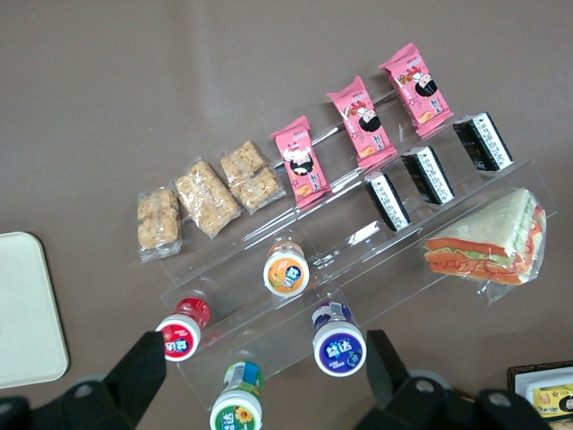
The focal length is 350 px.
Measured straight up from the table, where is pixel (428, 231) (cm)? 12.6 cm.
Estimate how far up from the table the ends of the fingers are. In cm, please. 42.4 cm.
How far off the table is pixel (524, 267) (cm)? 25.5 cm.
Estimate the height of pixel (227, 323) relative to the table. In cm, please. 2.4 cm.
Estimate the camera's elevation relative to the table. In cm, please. 57.2 cm.
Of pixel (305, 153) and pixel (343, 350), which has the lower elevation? Pixel (305, 153).
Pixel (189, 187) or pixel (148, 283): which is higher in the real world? Pixel (189, 187).
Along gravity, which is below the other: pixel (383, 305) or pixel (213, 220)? Pixel (383, 305).
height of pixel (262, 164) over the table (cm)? 3.3 cm.
